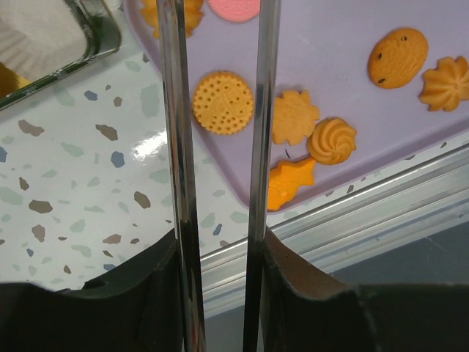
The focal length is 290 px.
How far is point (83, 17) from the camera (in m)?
0.158
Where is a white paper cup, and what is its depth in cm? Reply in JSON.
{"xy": [37, 29], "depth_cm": 19.8}
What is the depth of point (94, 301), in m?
0.042
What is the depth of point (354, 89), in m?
0.226
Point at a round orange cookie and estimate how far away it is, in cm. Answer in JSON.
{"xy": [223, 103], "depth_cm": 21.6}
